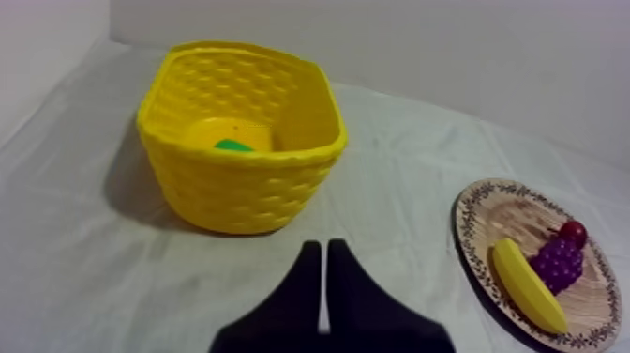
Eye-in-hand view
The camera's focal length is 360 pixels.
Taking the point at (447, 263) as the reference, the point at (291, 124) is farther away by 78 mm.
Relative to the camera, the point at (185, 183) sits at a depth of 294 mm.
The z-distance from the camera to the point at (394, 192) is 473 mm.
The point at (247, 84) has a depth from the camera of 475 mm.
